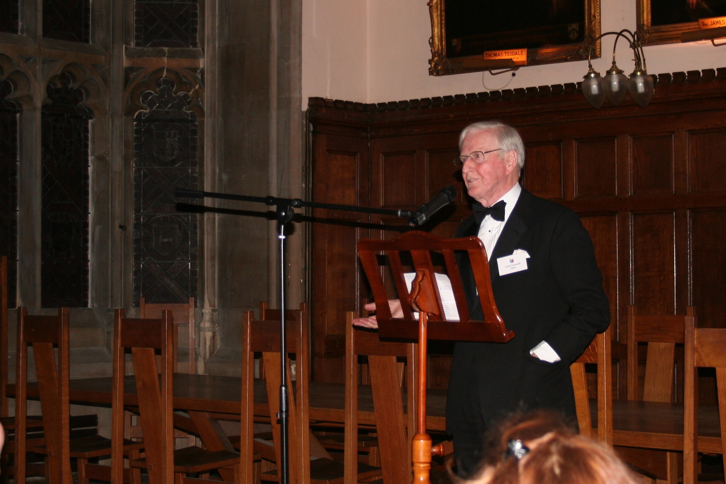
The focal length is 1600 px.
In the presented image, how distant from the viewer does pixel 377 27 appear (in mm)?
12604

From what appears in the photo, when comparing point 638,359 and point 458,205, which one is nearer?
point 638,359

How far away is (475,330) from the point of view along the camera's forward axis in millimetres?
4064

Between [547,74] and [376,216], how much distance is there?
1.78 metres

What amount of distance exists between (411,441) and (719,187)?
456 centimetres

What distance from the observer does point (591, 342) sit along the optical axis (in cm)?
580

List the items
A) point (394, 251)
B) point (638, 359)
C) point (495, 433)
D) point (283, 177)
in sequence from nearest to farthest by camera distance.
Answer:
point (495, 433)
point (394, 251)
point (638, 359)
point (283, 177)

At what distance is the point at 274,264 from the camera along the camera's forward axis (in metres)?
11.5

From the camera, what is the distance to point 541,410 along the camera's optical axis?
2.08 metres

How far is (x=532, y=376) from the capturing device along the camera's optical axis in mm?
4619

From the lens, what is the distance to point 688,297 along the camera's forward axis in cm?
1013

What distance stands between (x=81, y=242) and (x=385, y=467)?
625cm

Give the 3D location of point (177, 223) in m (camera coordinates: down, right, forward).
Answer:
(-0.14, -1.41, 12.16)

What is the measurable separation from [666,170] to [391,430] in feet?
15.6

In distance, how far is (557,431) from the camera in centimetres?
174

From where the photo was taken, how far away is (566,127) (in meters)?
10.9

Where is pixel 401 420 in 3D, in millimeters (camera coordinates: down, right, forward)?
(677, 147, 6063)

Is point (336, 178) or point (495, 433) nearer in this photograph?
point (495, 433)

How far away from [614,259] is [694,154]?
0.92m

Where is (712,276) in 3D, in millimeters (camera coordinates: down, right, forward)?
(214, 2187, 10017)

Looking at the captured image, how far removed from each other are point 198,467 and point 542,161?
465cm

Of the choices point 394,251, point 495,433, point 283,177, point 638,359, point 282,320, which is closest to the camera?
point 495,433

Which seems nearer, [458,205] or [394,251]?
[394,251]
